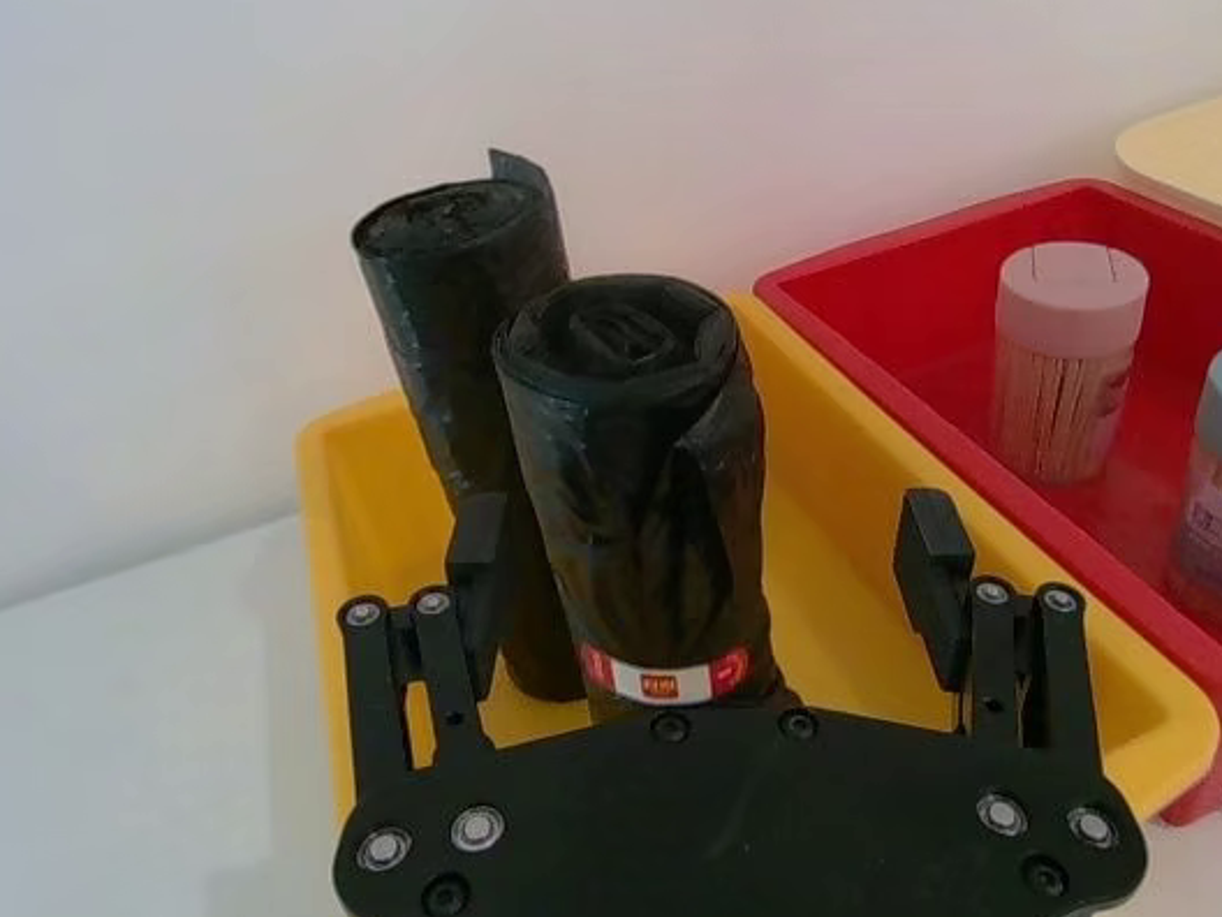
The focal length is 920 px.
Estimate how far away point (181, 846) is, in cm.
27.6
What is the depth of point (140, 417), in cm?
37.0
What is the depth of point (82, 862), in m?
0.275
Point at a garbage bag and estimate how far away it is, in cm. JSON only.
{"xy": [623, 369], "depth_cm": 15.3}
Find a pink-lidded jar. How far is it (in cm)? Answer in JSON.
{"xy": [1072, 299], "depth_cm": 30.9}
